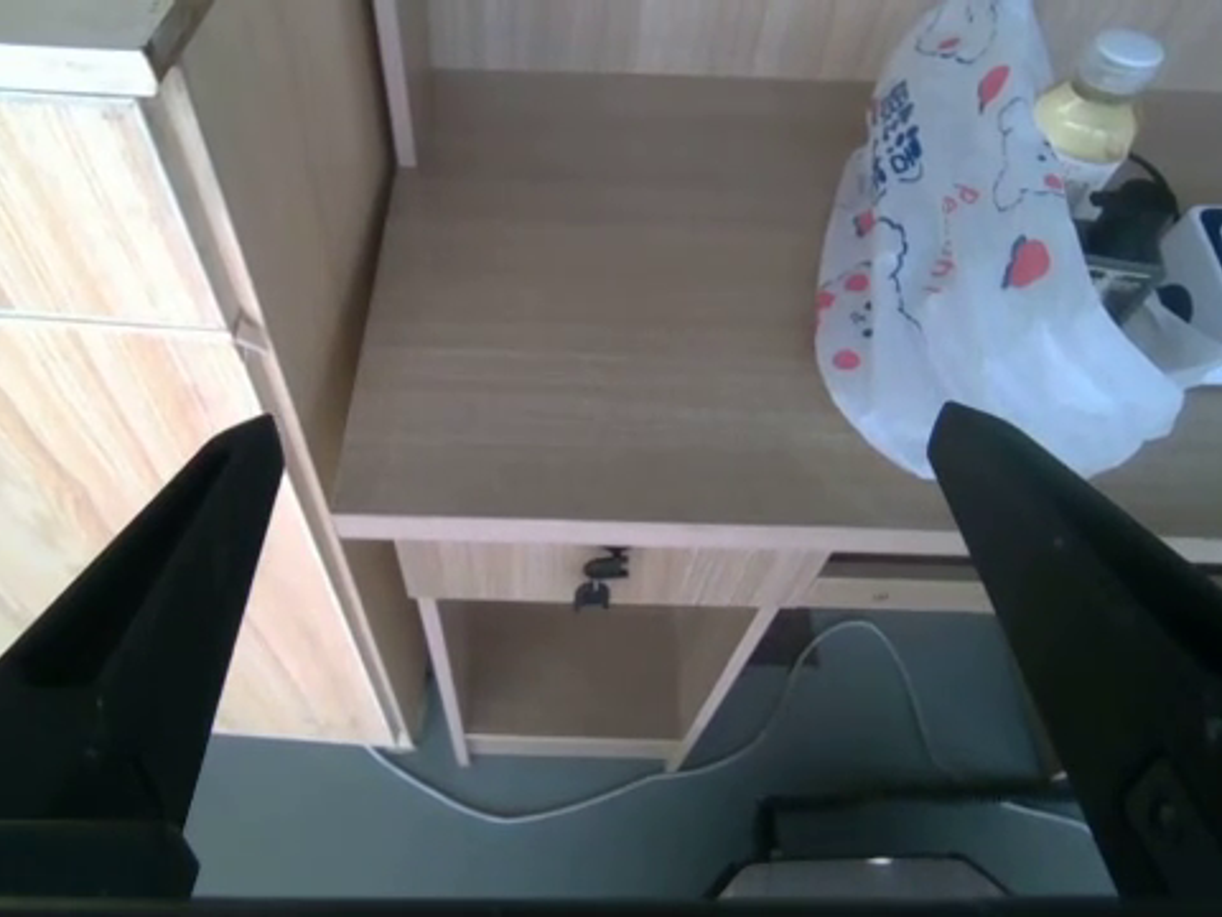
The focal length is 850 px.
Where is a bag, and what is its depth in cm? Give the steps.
Pixel: (961, 255)
Edge pixels: (815, 318), (1071, 218)
Apparent size = √((1071 − 815)² + (318 − 218)²) = 275 px
Physical size ≈ 15.2 cm
Distance from the camera = focal length × physical size ÷ apparent size = 850 × 15.2 ÷ 275 = 47.0 cm
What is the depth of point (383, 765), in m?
1.106
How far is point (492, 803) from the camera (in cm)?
108.2
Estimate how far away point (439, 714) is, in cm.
114.0
